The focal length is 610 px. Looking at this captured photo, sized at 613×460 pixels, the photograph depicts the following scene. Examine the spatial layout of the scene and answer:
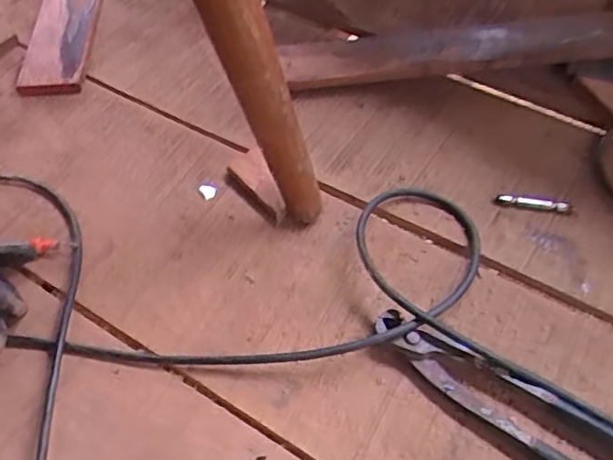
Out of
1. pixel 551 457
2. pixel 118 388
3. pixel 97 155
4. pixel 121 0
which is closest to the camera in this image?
pixel 551 457

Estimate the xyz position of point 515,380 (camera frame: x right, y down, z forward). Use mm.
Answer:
(137, 99, 410)

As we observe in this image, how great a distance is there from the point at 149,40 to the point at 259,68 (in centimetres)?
32.8

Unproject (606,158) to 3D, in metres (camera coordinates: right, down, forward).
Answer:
(0.243, -0.058, 0.513)

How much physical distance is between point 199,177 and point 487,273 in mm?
252

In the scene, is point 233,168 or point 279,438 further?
point 233,168

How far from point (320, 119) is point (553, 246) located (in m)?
0.223

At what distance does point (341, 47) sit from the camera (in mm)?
590

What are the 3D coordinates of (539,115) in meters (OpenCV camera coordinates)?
(0.204, -0.100, 0.551)

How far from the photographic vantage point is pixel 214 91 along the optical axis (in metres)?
0.578

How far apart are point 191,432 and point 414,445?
0.147 m

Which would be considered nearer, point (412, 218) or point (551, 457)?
point (551, 457)

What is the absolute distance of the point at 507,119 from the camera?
0.547 metres

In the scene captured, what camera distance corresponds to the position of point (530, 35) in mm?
574

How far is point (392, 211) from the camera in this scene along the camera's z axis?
19.81 inches

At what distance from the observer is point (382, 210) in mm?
504

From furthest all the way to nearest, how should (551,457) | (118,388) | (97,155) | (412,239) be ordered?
1. (97,155)
2. (412,239)
3. (118,388)
4. (551,457)

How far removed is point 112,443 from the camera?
403mm

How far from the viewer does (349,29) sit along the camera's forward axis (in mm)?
638

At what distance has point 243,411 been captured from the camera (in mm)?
413

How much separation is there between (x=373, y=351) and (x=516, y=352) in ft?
0.323

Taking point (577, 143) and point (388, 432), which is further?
point (577, 143)

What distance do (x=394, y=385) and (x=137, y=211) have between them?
25.5 centimetres
